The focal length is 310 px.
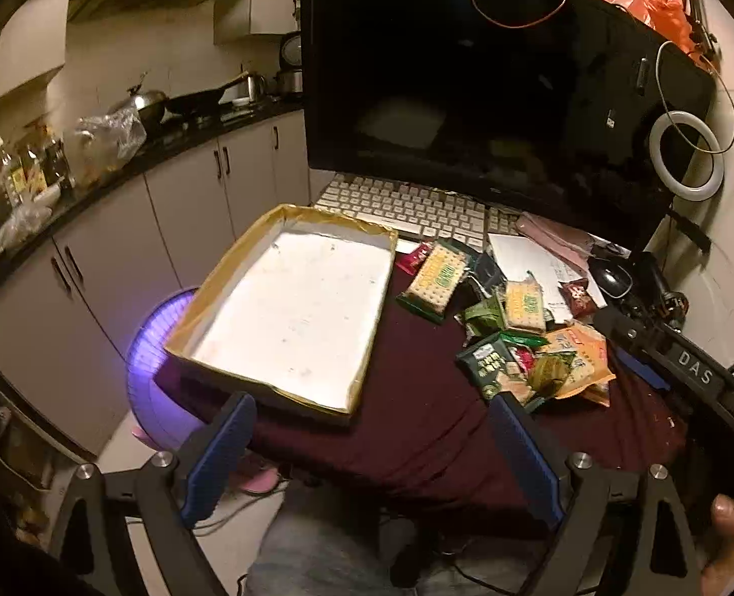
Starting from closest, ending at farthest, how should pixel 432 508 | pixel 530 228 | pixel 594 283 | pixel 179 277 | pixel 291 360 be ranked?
pixel 432 508
pixel 291 360
pixel 594 283
pixel 530 228
pixel 179 277

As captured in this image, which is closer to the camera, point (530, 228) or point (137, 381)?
point (530, 228)

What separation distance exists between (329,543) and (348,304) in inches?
12.12

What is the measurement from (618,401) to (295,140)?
69.49 inches

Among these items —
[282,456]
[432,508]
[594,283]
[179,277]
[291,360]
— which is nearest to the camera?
[432,508]

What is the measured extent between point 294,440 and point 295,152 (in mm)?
1677

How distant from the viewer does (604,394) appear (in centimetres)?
26.5

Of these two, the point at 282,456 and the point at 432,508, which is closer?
the point at 432,508

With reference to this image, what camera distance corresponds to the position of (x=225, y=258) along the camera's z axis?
33.5 cm

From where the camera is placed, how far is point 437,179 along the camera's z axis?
52.1 centimetres

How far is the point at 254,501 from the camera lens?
0.744 m

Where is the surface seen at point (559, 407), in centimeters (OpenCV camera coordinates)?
(20.5, 11.5, 27.0)

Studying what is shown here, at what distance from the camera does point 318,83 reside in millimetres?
441

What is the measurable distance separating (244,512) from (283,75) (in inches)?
80.59

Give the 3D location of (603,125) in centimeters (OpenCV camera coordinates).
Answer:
(38.0, -28.8, 33.6)

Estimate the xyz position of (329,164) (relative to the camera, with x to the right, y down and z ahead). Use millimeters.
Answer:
(-73, -257, 556)

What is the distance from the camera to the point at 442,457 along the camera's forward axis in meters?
0.235

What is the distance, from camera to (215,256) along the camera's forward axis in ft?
4.113

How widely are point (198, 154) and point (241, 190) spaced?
332 millimetres

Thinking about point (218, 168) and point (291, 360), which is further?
point (218, 168)

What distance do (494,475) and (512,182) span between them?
18.31 inches

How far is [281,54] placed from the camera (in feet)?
4.588

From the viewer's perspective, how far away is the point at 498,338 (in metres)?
0.299
